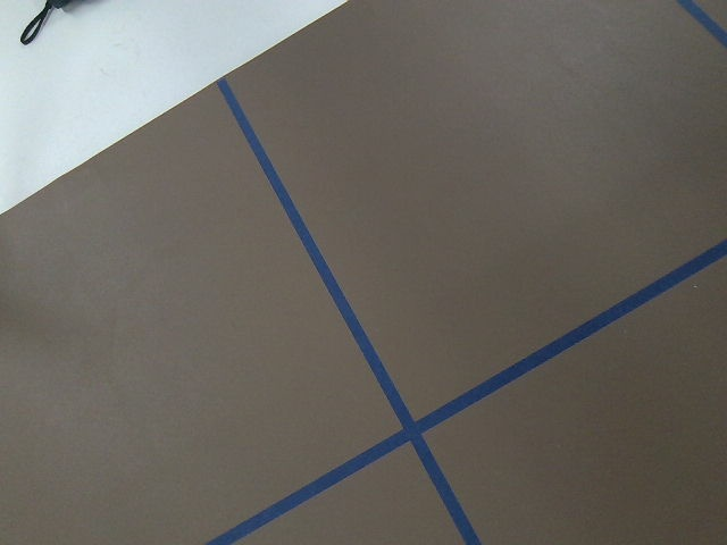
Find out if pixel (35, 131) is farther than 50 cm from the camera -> Yes
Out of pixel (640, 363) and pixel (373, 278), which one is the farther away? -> Pixel (373, 278)
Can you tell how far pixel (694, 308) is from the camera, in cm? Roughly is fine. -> 40 cm
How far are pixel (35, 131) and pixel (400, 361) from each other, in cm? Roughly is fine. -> 61 cm
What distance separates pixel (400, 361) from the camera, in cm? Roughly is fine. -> 43 cm
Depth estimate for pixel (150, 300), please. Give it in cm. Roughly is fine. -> 49 cm
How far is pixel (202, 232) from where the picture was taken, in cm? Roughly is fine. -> 50 cm
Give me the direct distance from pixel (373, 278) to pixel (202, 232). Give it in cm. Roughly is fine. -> 17 cm
